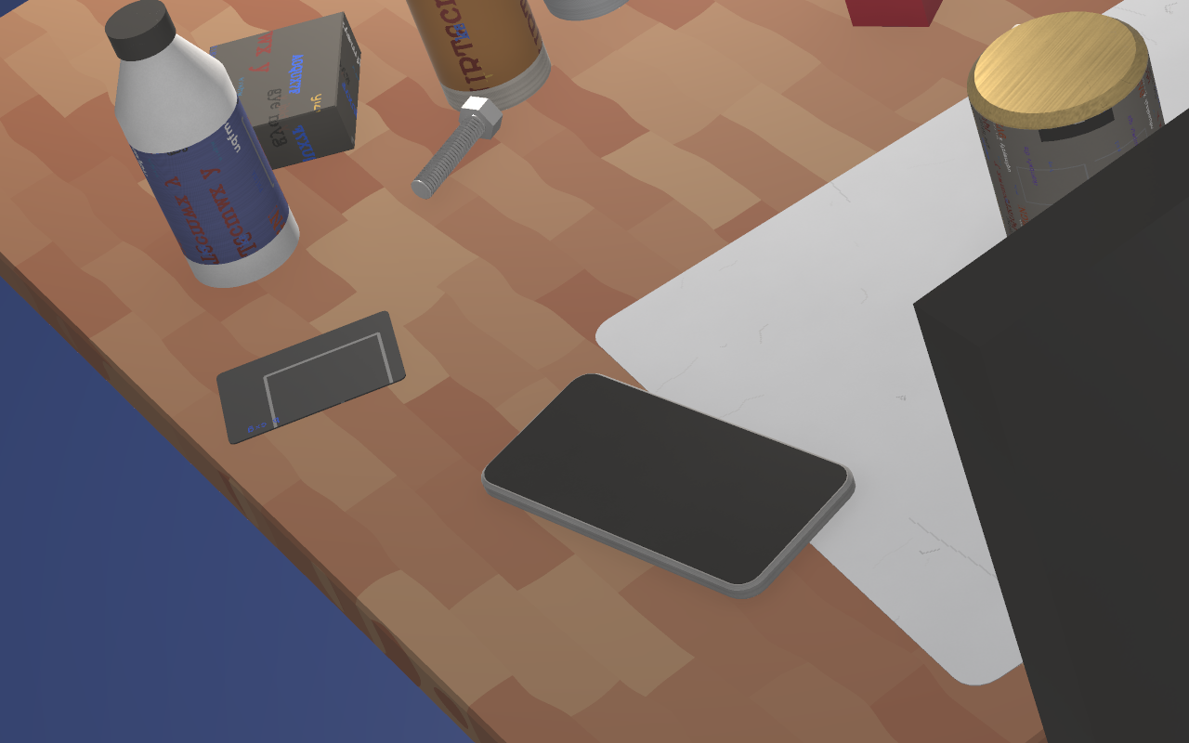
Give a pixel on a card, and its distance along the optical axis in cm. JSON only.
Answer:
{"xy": [309, 377], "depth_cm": 144.3}

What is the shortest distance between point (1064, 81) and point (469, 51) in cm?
37.5

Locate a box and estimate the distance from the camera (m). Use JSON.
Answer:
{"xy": [297, 87], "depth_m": 1.577}

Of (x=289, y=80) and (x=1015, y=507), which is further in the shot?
(x=289, y=80)

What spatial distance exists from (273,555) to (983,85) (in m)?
1.24

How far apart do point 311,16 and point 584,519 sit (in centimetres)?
47.5

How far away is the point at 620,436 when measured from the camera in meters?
1.33

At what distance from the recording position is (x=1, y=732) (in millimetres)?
2351

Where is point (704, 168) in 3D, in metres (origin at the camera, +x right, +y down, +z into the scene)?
(0.052, -0.095, 1.473)

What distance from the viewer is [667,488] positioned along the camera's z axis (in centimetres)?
130.2

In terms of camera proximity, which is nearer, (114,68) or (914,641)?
(914,641)

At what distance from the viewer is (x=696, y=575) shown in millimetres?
1261

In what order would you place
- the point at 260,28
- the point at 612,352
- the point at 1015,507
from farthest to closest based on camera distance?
the point at 260,28 > the point at 612,352 > the point at 1015,507

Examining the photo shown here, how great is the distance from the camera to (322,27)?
1612 mm

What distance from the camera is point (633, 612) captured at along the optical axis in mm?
1266

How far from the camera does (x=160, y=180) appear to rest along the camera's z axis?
58.19 inches

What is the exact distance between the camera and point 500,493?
133.4cm

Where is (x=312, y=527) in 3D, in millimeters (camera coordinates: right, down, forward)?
(-122, 68, 1365)

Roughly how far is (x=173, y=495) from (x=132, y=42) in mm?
1099
